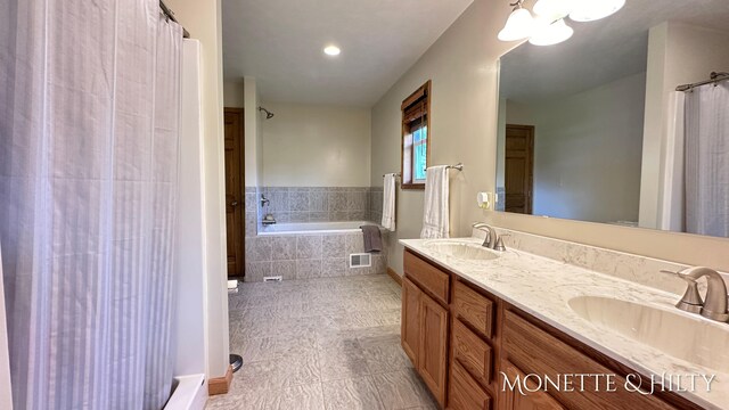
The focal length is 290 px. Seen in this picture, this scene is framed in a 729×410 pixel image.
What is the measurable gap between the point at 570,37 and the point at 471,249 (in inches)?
46.3

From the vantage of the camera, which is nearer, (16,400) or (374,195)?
(16,400)

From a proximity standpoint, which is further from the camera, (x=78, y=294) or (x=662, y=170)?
(x=662, y=170)

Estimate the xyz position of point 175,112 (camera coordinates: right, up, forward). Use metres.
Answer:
(-0.85, 0.42, 1.29)

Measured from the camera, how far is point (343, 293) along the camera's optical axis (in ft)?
10.5

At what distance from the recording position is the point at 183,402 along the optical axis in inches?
51.8

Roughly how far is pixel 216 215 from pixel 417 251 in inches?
44.7

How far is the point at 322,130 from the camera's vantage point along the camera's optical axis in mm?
4484

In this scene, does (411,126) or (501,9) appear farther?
(411,126)

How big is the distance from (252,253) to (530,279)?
3157mm

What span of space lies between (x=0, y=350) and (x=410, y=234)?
2.86 meters

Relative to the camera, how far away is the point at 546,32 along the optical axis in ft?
4.65

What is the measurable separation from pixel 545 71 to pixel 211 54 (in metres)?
1.77

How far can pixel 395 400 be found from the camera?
5.20 feet

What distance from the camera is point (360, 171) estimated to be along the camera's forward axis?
4668 millimetres

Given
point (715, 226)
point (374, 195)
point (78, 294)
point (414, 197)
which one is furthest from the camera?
point (374, 195)

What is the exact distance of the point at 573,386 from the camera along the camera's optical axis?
72 centimetres

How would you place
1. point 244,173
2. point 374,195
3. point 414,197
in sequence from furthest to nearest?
point 374,195, point 244,173, point 414,197

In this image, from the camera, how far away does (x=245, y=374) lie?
1814 millimetres

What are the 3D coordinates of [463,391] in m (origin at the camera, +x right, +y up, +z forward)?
(0.41, -0.78, 1.20)

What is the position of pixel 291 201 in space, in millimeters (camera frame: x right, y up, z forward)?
(-1126, 61, 4395)

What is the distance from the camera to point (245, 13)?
2088 millimetres

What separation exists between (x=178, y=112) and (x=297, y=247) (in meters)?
2.51
